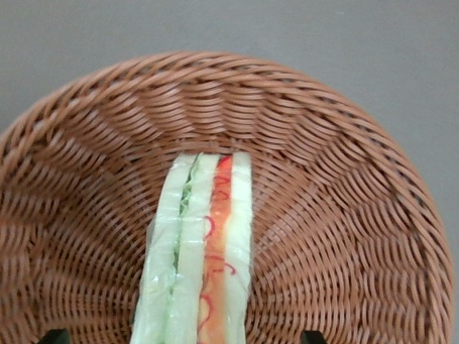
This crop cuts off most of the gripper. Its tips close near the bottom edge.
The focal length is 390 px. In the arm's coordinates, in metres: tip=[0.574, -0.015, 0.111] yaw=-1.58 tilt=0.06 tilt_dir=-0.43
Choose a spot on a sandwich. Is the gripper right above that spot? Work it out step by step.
Sandwich: at (195, 287)
Spot straight below the gripper: (188, 336)
Offset right in the image ≈ 0.003 m
Offset up in the image ≈ 0.017 m
Image right, in the arm's axes = (cos(yaw), sin(yaw)) = (cos(-1.58), sin(-1.58)) = (-0.009, -1.000)
Image up, in the arm's axes = (-sin(yaw), cos(yaw)) = (1.000, -0.009)
Move = offset right × image right + offset up × image up = 0.003 × (-0.009, -1.000) + 0.017 × (1.000, -0.009) = (0.017, -0.003) m
Target = tip + move = (0.574, -0.015) + (0.017, -0.003) = (0.591, -0.018) m
Distance to move = √(0.017² + (-0.003)²) = 0.017 m
Lined up (within 0.02 m)? 0.017 < 0.02, so yes
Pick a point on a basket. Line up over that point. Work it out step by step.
Basket: at (43, 226)
Spot straight below the gripper: (188, 336)
Offset right in the image ≈ -0.093 m
Offset up in the image ≈ 0.035 m
Image right, in the arm's axes = (cos(yaw), sin(yaw)) = (cos(-1.58), sin(-1.58)) = (-0.009, -1.000)
Image up, in the arm's axes = (-sin(yaw), cos(yaw)) = (1.000, -0.009)
Move = offset right × image right + offset up × image up = -0.093 × (-0.009, -1.000) + 0.035 × (1.000, -0.009) = (0.036, 0.093) m
Target = tip + move = (0.574, -0.015) + (0.036, 0.093) = (0.610, 0.078) m
Distance to move = √(0.036² + 0.093²) = 0.100 m
Lined up before the move (within 0.02 m)? 0.100 ≥ 0.02, so no
